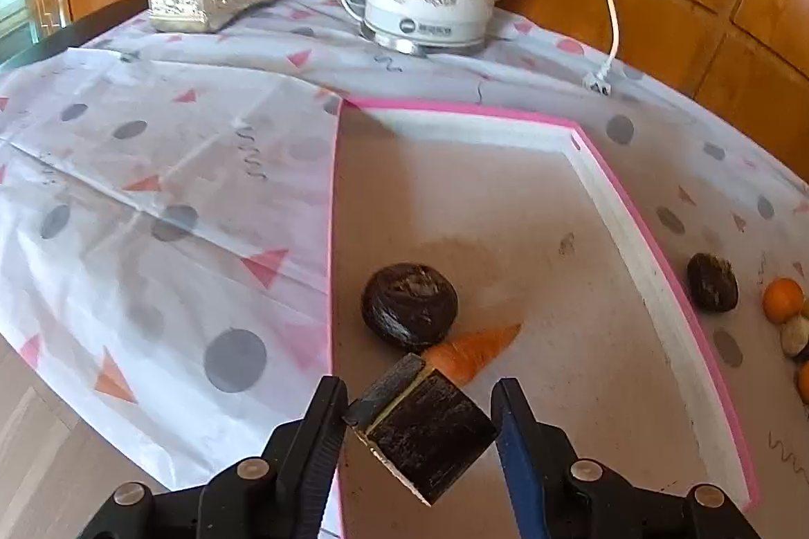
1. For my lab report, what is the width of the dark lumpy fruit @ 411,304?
That'd be about 4.0 centimetres.
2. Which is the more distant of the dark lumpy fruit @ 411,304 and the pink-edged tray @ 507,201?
The pink-edged tray is further.
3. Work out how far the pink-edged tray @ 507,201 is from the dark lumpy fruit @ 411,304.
Roughly 12.6 centimetres.
